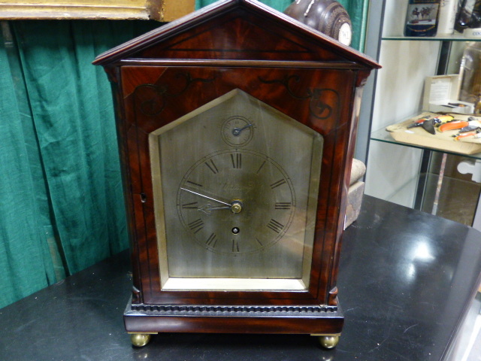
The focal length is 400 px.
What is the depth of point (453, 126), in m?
1.44
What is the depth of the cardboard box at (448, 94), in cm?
162.4
